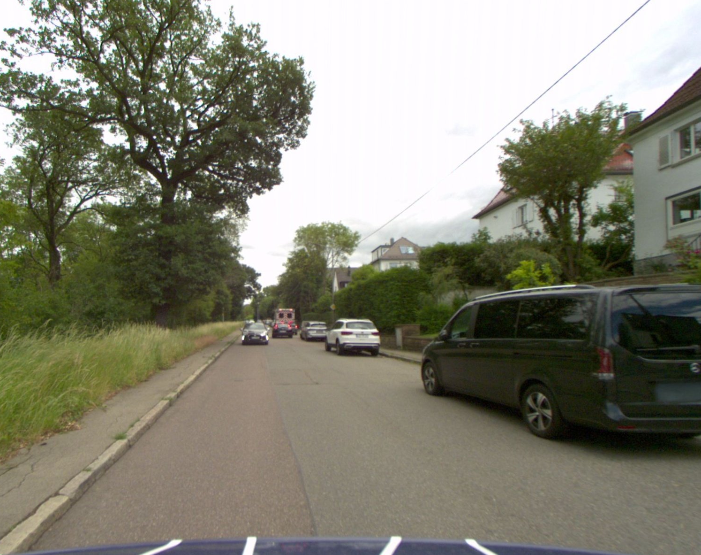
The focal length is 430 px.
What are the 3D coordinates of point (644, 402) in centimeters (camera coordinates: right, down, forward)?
(290, 132, 508)

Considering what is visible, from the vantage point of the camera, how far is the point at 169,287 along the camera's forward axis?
21.9m

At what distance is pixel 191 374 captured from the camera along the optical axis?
38.2 feet

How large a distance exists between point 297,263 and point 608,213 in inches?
1803

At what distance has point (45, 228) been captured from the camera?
31715mm

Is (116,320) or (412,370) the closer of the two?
(412,370)

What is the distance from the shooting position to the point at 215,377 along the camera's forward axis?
11.9 meters

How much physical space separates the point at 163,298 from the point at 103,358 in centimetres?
1579

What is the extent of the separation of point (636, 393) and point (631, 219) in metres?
23.5

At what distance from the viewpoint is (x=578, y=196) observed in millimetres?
23262

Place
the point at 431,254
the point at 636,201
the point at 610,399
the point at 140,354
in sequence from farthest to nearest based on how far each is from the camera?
the point at 636,201 > the point at 431,254 > the point at 140,354 > the point at 610,399

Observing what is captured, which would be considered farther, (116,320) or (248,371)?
(116,320)

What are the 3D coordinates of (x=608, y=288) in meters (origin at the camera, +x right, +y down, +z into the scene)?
(8.28, 0.51, 16.83)

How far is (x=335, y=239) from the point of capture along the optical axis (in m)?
59.1

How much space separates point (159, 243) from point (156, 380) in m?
14.0

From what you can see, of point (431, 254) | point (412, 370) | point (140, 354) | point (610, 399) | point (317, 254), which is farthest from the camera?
point (317, 254)

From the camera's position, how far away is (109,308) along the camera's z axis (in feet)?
58.2

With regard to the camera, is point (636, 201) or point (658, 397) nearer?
point (658, 397)

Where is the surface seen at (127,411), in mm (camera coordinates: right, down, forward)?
(-4047, 2399, 6859)

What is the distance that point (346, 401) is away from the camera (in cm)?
855

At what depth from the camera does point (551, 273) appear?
1580 cm

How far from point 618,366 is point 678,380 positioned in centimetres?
65

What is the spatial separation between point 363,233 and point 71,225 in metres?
35.5
